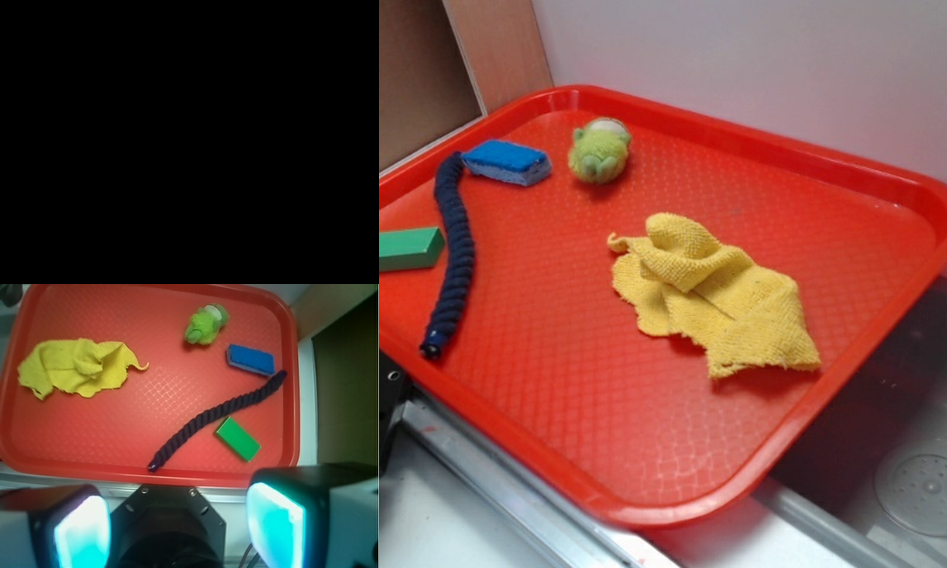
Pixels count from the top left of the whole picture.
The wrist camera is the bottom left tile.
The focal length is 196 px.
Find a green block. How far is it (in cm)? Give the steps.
Position in the image: (237, 439)
Edge pixels: (221, 424), (255, 455)
Size in pixels = sqrt((255 - 221)**2 + (455 - 424)**2) = 46 px
True size ~ 6.3 cm
Depth = focal length * true size / size in pixels = 196 * 6.3 / 46 = 26.8 cm
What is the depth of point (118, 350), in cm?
25.1
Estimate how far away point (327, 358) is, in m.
0.29
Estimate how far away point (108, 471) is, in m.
0.24
